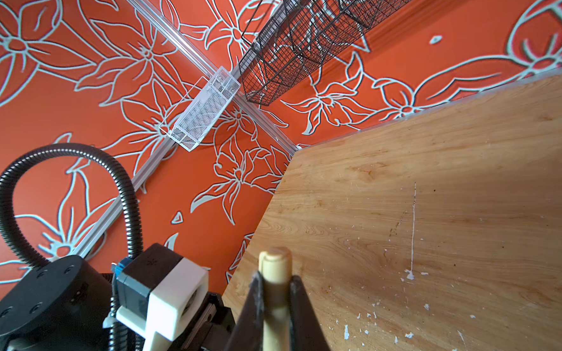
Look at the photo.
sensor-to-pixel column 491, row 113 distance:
39.6 centimeters
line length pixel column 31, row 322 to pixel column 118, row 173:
10.9 centimeters
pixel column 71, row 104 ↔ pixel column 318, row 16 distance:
71.2 centimeters
